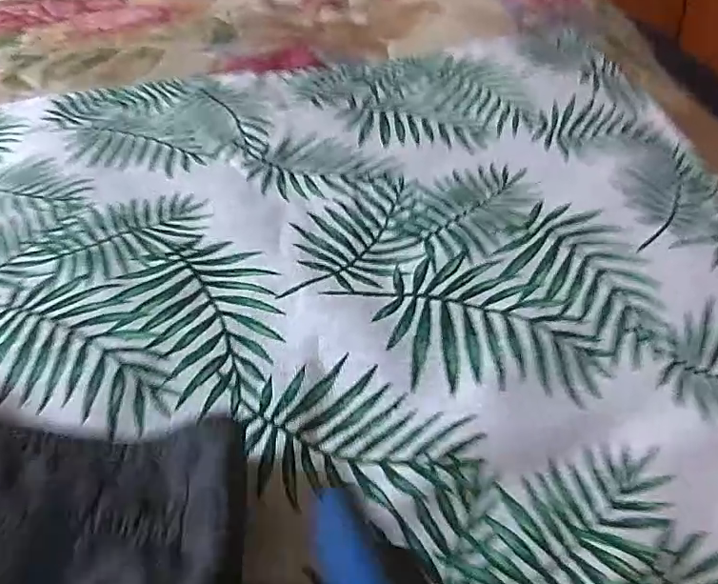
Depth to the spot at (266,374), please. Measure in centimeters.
About 25.8 centimeters
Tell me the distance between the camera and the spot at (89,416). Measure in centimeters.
About 23.0 centimeters
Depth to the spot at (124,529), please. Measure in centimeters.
About 16.7 centimeters
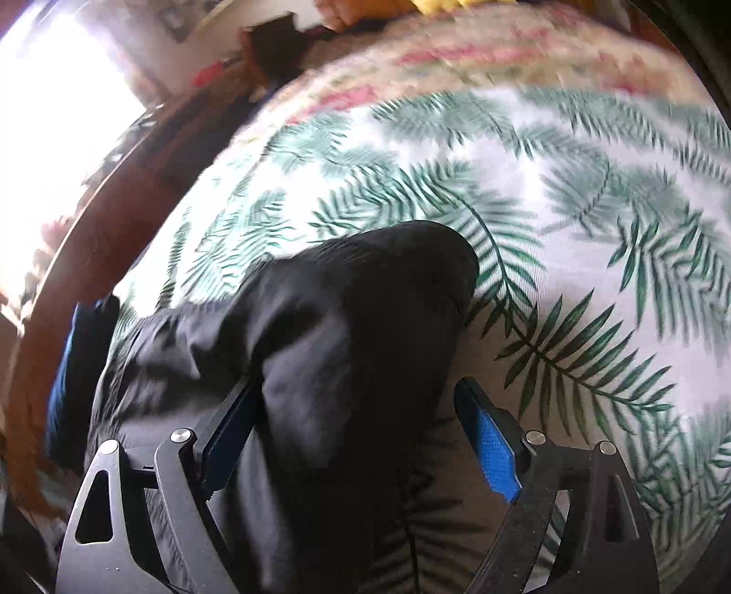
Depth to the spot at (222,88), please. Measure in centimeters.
About 102.8 centimeters
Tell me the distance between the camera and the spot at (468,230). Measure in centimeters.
About 16.8 centimeters
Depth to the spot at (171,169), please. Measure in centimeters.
About 91.0 centimeters
